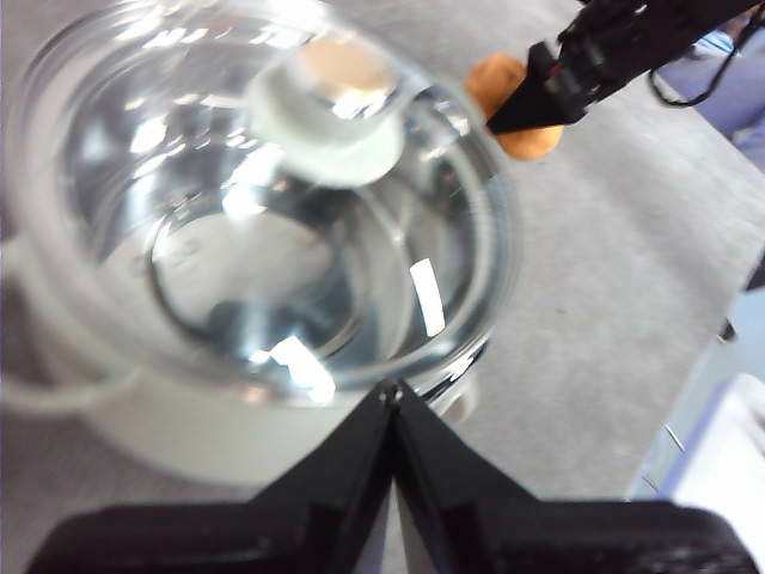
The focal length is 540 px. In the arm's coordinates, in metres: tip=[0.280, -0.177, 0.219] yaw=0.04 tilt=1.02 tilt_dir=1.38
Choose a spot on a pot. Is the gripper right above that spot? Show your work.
Pot: at (179, 432)
Going straight down, the gripper lands at: (258, 553)
Error right in the picture ≈ -0.051 m
Error up in the picture ≈ 0.030 m
Picture right, in the arm's axes = (cos(yaw), sin(yaw)) = (cos(0.04), sin(0.04)) = (0.999, 0.040)
Picture up, in the arm's axes = (-sin(yaw), cos(yaw)) = (-0.040, 0.999)
Move = error right × picture right + error up × picture up = -0.051 × (0.999, 0.040) + 0.030 × (-0.040, 0.999) = (-0.052, 0.028) m
New position = tip + move = (0.280, -0.177) + (-0.052, 0.028) = (0.228, -0.149) m
Length of the move = √((-0.052)² + 0.028²) = 0.059 m
Lined up (within 0.02 m)? 0.059 ≥ 0.02, so no
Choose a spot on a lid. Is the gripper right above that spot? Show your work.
Lid: at (263, 215)
Going straight down, the gripper lands at: (258, 553)
Error right in the picture ≈ -0.031 m
Error up in the picture ≈ 0.205 m
Picture right, in the arm's axes = (cos(yaw), sin(yaw)) = (cos(0.04), sin(0.04)) = (0.999, 0.040)
Picture up, in the arm's axes = (-sin(yaw), cos(yaw)) = (-0.040, 0.999)
Move = error right × picture right + error up × picture up = -0.031 × (0.999, 0.040) + 0.205 × (-0.040, 0.999) = (-0.039, 0.204) m
New position = tip + move = (0.280, -0.177) + (-0.039, 0.204) = (0.241, 0.027) m
Length of the move = √((-0.039)² + 0.204²) = 0.208 m
Lined up (within 0.02 m)? 0.208 ≥ 0.02, so no
